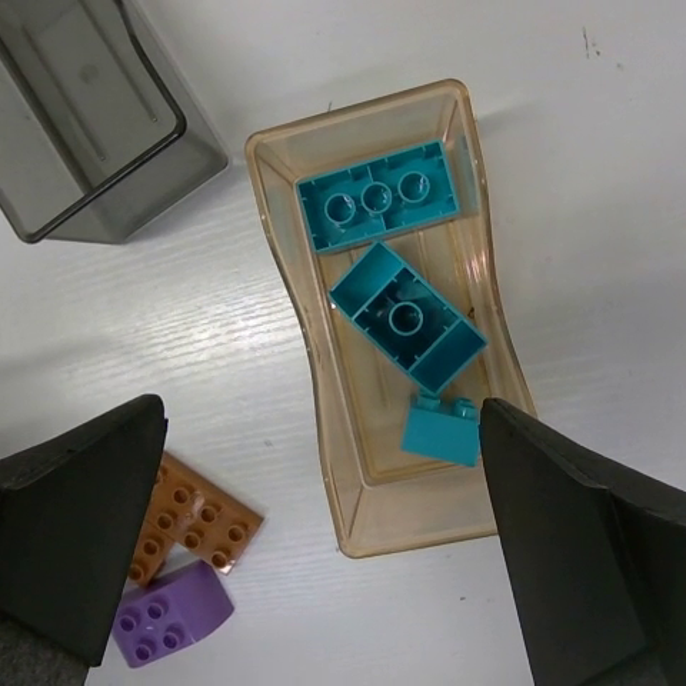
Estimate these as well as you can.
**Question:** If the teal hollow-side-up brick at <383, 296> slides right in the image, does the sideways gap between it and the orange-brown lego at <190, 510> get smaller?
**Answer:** no

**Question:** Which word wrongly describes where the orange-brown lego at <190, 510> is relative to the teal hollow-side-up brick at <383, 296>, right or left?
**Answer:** right

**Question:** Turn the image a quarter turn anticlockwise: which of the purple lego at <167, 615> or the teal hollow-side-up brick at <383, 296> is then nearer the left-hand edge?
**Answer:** the teal hollow-side-up brick

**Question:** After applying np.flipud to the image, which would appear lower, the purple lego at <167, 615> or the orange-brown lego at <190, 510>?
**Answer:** the orange-brown lego

